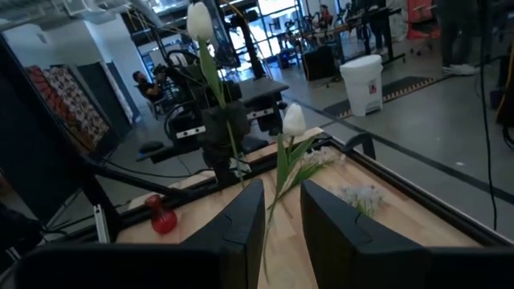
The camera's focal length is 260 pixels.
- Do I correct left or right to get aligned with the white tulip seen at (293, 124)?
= right
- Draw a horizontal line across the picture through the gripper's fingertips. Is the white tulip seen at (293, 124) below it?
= no
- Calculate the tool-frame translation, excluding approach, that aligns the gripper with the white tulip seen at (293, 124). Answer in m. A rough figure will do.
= right 0.03, down 0.04
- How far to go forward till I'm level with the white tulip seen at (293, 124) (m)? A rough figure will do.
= 0.23
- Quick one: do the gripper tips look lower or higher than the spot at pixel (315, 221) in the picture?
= higher
